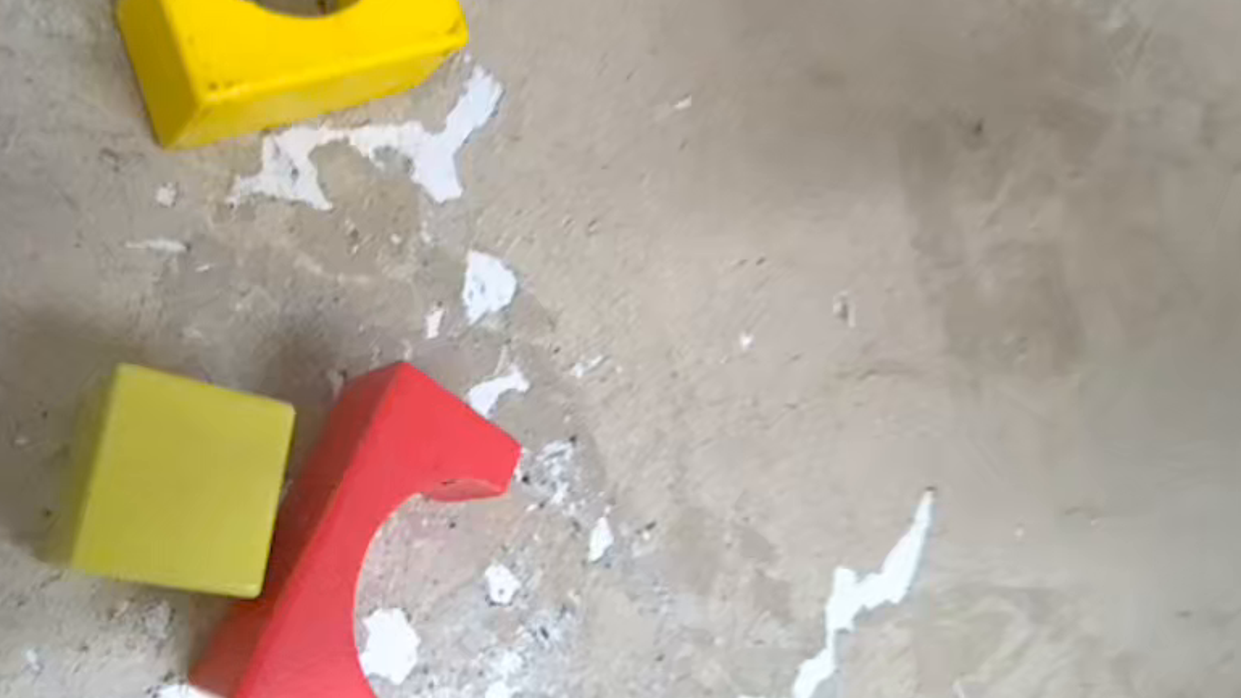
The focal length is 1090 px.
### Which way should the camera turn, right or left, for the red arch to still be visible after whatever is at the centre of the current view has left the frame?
left

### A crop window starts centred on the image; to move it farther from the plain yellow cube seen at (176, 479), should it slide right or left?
right

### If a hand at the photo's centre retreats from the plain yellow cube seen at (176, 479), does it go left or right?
right

